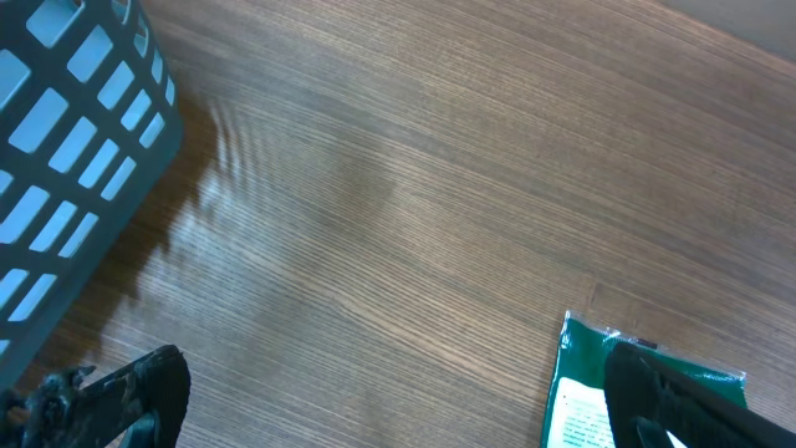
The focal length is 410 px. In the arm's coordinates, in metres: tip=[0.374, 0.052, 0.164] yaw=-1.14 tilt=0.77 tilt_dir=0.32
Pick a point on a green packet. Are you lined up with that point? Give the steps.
Green packet: pixel (576, 428)
Going straight down, the gripper lands at: (369, 357)
Gap right in the picture ≈ 0.134 m
Gap up in the picture ≈ -0.044 m
Picture right, in the arm's axes = (cos(yaw), sin(yaw)) = (cos(-1.14), sin(-1.14)) = (0.418, -0.909)
Picture up, in the arm's axes = (-sin(yaw), cos(yaw)) = (0.909, 0.418)
Move = gap right × picture right + gap up × picture up = 0.134 × (0.418, -0.909) + (-0.044) × (0.909, 0.418) = (0.016, -0.140) m
Goal = tip + move = (0.374, 0.052) + (0.016, -0.140) = (0.390, -0.088) m
Distance to move = √(0.016² + (-0.140)²) = 0.141 m
Lined up (within 0.02 m)? 0.141 ≥ 0.02, so no
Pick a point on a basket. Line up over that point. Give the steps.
Basket: pixel (90, 118)
Going straight down, the gripper lands at: (369, 357)
Gap right in the picture ≈ -0.135 m
Gap up in the picture ≈ 0.105 m
Picture right, in the arm's axes = (cos(yaw), sin(yaw)) = (cos(-1.14), sin(-1.14)) = (0.418, -0.909)
Picture up, in the arm's axes = (-sin(yaw), cos(yaw)) = (0.909, 0.418)
Move = gap right × picture right + gap up × picture up = -0.135 × (0.418, -0.909) + 0.105 × (0.909, 0.418) = (0.039, 0.167) m
Goal = tip + move = (0.374, 0.052) + (0.039, 0.167) = (0.413, 0.219) m
Distance to move = √(0.039² + 0.167²) = 0.171 m
Lined up before the move (within 0.02 m)? 0.171 ≥ 0.02, so no
